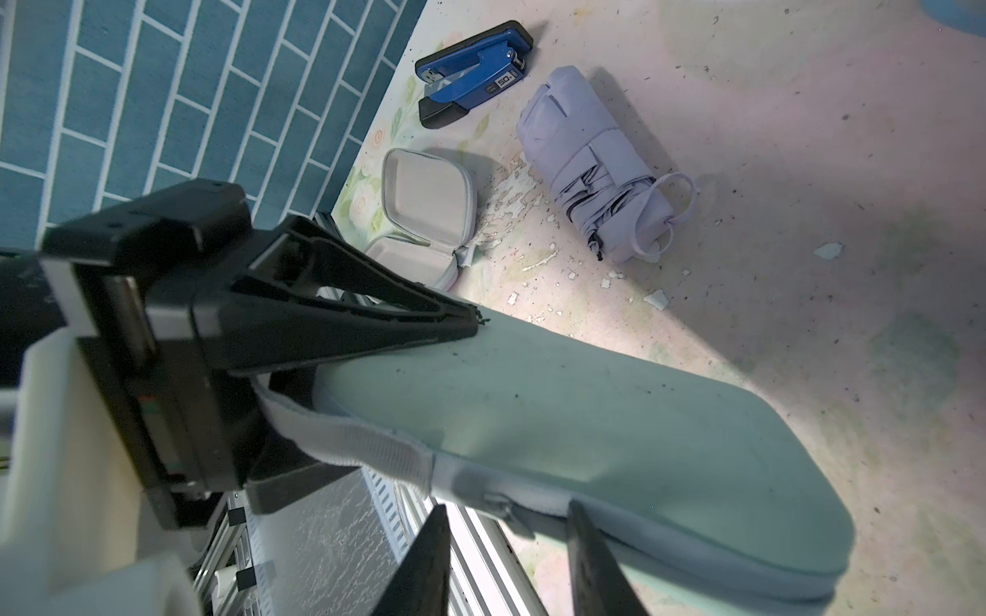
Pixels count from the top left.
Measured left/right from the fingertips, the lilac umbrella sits 6.5 cm right.
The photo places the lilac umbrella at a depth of 26.2 cm.
